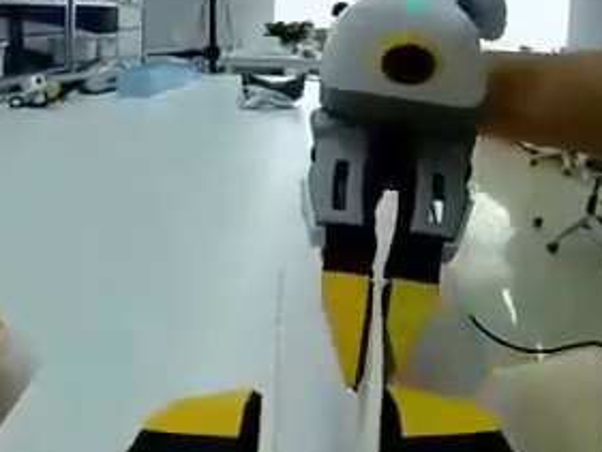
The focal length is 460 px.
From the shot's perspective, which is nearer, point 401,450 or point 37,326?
point 401,450

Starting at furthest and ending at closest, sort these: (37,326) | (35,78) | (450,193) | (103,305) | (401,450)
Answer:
(35,78) → (103,305) → (37,326) → (450,193) → (401,450)

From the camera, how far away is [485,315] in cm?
157.8

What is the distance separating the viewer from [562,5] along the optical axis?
450.4 cm

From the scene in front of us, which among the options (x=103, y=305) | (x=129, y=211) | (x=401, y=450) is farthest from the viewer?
(x=129, y=211)

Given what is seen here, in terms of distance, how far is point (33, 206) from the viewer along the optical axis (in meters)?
0.459

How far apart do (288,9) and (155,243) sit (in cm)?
524.4

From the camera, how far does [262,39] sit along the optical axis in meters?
3.681

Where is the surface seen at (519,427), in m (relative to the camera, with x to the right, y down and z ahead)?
(0.154, 0.147, 0.273)

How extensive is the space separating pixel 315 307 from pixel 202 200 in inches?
9.12

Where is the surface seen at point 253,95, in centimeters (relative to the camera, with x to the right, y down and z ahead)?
(-11.3, -30.9, 104.0)

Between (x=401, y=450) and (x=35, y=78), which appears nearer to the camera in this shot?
(x=401, y=450)

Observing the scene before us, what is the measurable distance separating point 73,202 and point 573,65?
508 millimetres

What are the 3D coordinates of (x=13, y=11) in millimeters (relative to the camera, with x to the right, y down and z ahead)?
(-2139, -1524, 2561)

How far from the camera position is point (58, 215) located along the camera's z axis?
441 mm

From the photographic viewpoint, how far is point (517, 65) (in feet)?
0.850

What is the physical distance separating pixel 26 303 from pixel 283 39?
12.154 ft

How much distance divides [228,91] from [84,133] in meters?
0.641

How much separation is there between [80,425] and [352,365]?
0.149m

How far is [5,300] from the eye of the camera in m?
0.291

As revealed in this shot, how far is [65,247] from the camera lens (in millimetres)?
377

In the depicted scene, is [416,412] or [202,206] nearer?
[416,412]

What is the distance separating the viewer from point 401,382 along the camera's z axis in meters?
0.248
